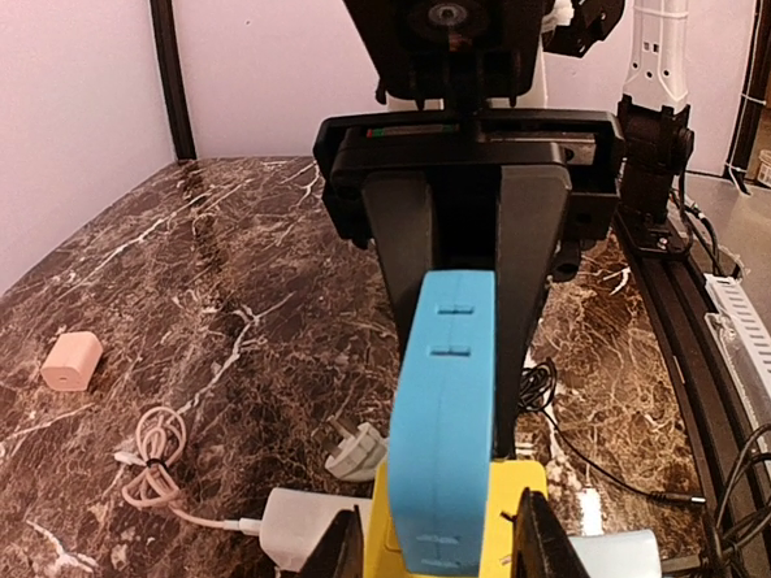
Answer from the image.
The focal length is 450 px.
the blue plug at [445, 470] distance (gripper tips):
38 millimeters
